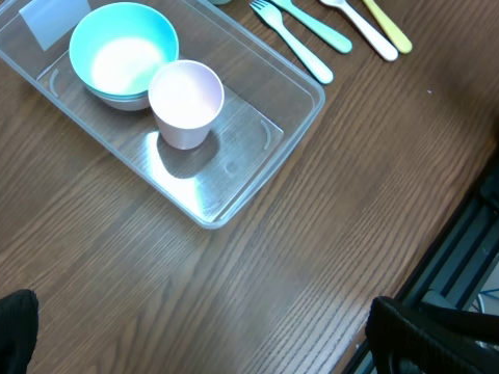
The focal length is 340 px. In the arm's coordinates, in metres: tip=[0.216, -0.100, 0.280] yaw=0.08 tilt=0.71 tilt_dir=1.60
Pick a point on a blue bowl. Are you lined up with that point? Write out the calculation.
Blue bowl: pixel (123, 45)
Going straight down, the gripper lands at: (190, 283)
Error right in the image ~ -0.089 m
Error up in the image ~ 0.288 m
Image right, in the arm's axes = (cos(yaw), sin(yaw)) = (cos(0.08), sin(0.08)) = (0.997, 0.080)
Image up, in the arm's axes = (-sin(yaw), cos(yaw)) = (-0.080, 0.997)
Move = error right * image right + error up * image up = -0.089 * (0.997, 0.080) + 0.288 * (-0.080, 0.997) = (-0.112, 0.280) m
Target = tip + move = (0.216, -0.100) + (-0.112, 0.280) = (0.104, 0.180) m
Length of the move = sqrt((-0.112)**2 + 0.280**2) = 0.302 m
Lined up (within 0.02 m)? 0.302 >= 0.02, so no
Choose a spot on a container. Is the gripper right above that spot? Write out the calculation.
Container: pixel (210, 177)
Going straight down, the gripper lands at: (190, 283)
Error right in the image ~ 0.022 m
Error up in the image ~ 0.124 m
Image right, in the arm's axes = (cos(yaw), sin(yaw)) = (cos(0.08), sin(0.08)) = (0.997, 0.080)
Image up, in the arm's axes = (-sin(yaw), cos(yaw)) = (-0.080, 0.997)
Move = error right * image right + error up * image up = 0.022 * (0.997, 0.080) + 0.124 * (-0.080, 0.997) = (0.012, 0.125) m
Target = tip + move = (0.216, -0.100) + (0.012, 0.125) = (0.228, 0.025) m
Length of the move = sqrt(0.012**2 + 0.125**2) = 0.126 m
Lined up (within 0.02 m)? 0.126 >= 0.02, so no
